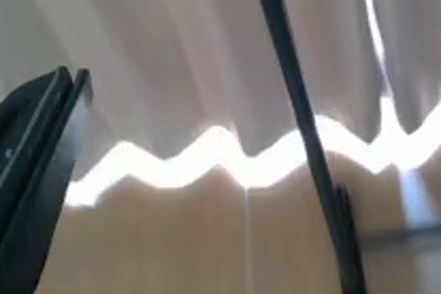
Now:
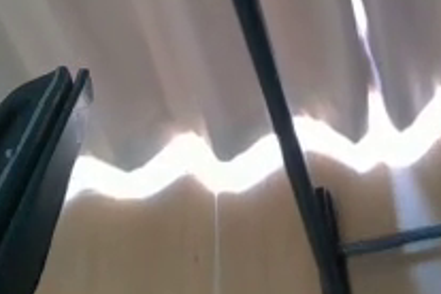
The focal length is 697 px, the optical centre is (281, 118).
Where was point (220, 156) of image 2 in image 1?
[247, 151]
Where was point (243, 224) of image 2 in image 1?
[271, 214]
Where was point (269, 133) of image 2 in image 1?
[293, 131]
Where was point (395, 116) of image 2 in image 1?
[404, 120]
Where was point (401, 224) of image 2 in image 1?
[409, 219]
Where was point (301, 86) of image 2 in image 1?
[322, 90]
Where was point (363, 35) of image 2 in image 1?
[380, 54]
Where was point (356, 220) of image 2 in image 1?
[370, 214]
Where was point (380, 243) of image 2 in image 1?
[390, 235]
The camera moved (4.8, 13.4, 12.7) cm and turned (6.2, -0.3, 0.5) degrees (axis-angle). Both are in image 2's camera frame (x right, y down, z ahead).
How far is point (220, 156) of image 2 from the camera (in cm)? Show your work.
Match in image 1: (247, 151)
Lens distortion: small
With the camera's turn undone = (247, 151) rotated by (-6.2, 0.3, -0.5) degrees = (251, 228)
Disparity in y = 228 - 156 = 72 px
Pixels from centre = 228 - 118 = 110 px
Depth = (focal length * move down - pixels from centre * move ahead) / disparity = (697 * 13.4 - 110 * 12.7) / 72 = (9339.8 - 1397) / 72 = 7942.8 / 72 = 110.3 cm
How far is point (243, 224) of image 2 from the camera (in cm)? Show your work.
Match in image 1: (271, 214)
Lens distortion: small
With the camera's turn undone = (271, 214) rotated by (-6.2, 0.3, -0.5) degrees = (276, 292)
Disparity in y = 292 - 224 = 68 px
Pixels from centre = 292 - 118 = 174 px
Depth = (focal length * move down - pixels from centre * move ahead) / disparity = (697 * 13.4 - 174 * 12.7) / 68 = (9339.8 - 2209.8) / 68 = 7130 / 68 = 104.9 cm
